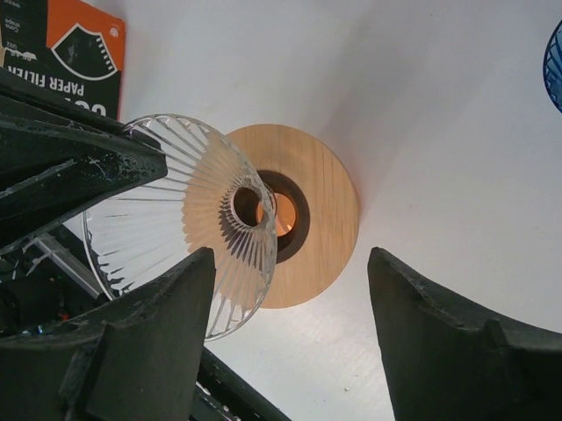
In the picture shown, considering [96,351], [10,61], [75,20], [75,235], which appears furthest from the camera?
[75,235]

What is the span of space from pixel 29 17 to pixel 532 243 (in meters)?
0.470

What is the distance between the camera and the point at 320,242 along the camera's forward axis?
231 millimetres

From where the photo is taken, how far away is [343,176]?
22.3cm

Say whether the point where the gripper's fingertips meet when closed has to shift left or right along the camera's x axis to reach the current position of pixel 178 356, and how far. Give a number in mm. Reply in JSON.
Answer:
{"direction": "left", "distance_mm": 32}

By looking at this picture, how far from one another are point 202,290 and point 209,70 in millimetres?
325

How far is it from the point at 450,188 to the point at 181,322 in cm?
29.5

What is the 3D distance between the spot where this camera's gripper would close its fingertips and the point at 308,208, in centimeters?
8.5

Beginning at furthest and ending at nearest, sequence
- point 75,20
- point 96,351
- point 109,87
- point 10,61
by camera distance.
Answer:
point 109,87 → point 75,20 → point 10,61 → point 96,351

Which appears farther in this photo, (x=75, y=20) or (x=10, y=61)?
(x=75, y=20)

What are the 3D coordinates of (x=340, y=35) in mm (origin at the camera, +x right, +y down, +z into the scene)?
(56, -165, 354)

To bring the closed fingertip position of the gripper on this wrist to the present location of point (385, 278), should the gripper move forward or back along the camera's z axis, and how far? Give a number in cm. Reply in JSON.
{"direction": "back", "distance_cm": 3.1}

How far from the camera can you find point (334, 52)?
0.357 m

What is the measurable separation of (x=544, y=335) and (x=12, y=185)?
0.169 meters

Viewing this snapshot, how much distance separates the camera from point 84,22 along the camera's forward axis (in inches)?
14.72

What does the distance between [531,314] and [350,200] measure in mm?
224

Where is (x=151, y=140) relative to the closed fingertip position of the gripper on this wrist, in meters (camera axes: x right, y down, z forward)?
(-0.062, -0.048, 0.020)

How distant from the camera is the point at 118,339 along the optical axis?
0.068 meters

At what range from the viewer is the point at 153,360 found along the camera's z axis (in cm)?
8.4

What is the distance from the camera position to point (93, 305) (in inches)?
18.29

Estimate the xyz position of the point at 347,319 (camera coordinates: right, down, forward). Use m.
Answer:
(0.066, 0.108, 0.373)

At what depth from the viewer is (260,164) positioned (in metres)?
0.239

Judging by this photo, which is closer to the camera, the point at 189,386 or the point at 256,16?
the point at 189,386

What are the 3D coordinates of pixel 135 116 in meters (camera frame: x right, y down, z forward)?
(-0.163, -0.106, 0.431)

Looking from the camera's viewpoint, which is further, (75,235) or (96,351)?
(75,235)

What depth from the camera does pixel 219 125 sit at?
40.0 centimetres

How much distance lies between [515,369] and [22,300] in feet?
1.639
